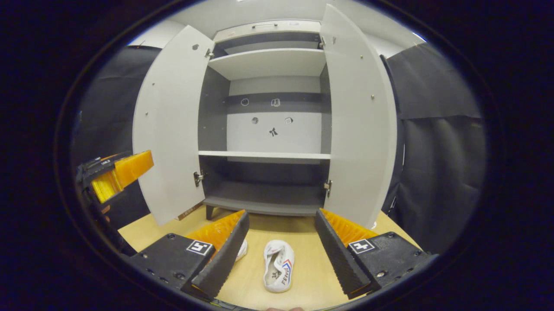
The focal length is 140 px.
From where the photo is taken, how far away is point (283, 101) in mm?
642

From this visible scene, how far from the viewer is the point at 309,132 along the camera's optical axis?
0.652 metres

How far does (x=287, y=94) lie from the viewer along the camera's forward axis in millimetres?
632

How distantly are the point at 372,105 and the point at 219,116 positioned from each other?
24.88 inches

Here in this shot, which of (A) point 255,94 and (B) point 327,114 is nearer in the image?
(B) point 327,114

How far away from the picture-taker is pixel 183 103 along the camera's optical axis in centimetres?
32.8

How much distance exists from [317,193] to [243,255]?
14.70 inches

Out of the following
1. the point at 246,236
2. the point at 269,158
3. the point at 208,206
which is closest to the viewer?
the point at 246,236

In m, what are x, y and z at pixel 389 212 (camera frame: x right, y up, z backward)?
(0.991, -0.547, -0.839)

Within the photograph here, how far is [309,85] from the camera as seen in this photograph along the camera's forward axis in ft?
1.997

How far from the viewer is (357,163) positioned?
21.3cm

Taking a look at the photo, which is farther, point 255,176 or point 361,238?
point 255,176

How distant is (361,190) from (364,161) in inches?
2.10

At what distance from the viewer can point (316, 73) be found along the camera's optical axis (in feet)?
1.811

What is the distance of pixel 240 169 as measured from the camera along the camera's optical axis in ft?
2.203

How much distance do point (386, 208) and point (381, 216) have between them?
2.026 feet

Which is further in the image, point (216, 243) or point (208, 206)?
point (208, 206)

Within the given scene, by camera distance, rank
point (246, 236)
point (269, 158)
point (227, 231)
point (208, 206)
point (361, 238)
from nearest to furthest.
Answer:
point (361, 238) → point (227, 231) → point (246, 236) → point (208, 206) → point (269, 158)

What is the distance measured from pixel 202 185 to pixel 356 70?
0.570m

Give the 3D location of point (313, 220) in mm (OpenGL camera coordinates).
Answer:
(141, -284, -494)

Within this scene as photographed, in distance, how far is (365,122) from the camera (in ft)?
0.590

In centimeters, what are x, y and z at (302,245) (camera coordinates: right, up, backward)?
(7.7, -31.6, -35.5)

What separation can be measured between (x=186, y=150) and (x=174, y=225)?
1.198ft
